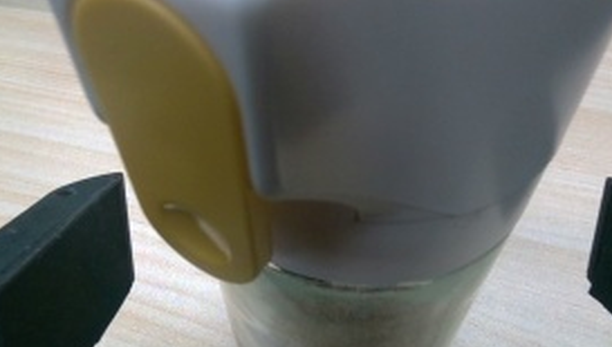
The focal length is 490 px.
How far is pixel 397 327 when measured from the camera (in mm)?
88

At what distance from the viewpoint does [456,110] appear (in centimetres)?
4.6

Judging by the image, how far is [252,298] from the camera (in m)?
0.09

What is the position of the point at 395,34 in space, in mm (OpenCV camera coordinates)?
(7, -11, 38)

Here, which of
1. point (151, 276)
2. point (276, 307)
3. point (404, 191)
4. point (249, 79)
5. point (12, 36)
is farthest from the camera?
point (12, 36)

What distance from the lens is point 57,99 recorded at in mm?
241

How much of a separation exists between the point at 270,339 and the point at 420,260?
0.05m

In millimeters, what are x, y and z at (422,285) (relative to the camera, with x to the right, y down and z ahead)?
(18, 17, 75)

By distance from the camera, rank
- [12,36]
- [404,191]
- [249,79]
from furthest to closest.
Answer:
[12,36] → [404,191] → [249,79]

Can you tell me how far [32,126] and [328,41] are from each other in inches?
9.14

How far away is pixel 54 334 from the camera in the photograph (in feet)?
0.22

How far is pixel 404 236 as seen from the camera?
63 millimetres

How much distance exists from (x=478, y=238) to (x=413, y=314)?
0.89 inches

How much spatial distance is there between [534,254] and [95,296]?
0.509 ft

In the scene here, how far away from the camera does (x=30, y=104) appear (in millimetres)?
239

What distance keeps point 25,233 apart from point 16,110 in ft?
0.66

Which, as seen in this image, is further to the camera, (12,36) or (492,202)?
(12,36)

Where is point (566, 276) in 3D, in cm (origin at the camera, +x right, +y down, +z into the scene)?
(9.2, 3.7, 17.2)

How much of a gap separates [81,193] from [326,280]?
0.04 metres

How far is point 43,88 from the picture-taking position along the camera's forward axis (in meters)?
0.25

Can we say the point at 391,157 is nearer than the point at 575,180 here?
Yes

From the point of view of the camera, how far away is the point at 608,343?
155 mm

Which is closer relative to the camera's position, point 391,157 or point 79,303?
point 391,157
